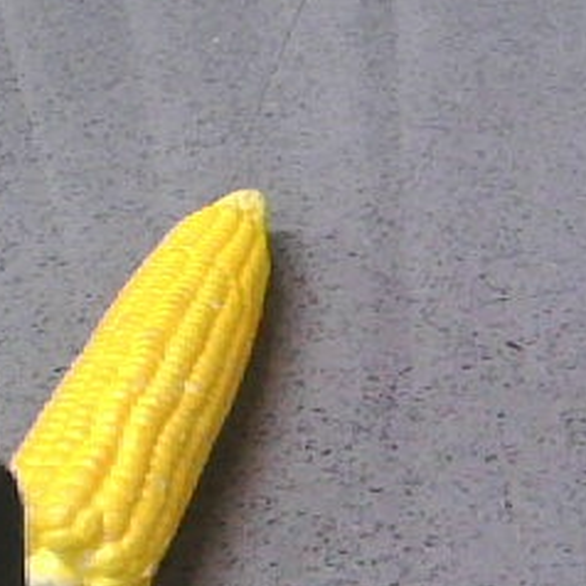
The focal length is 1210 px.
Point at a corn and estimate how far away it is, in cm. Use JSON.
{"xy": [156, 395], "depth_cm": 33.6}
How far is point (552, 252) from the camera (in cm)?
46.1
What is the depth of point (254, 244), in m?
0.416
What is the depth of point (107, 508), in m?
0.307
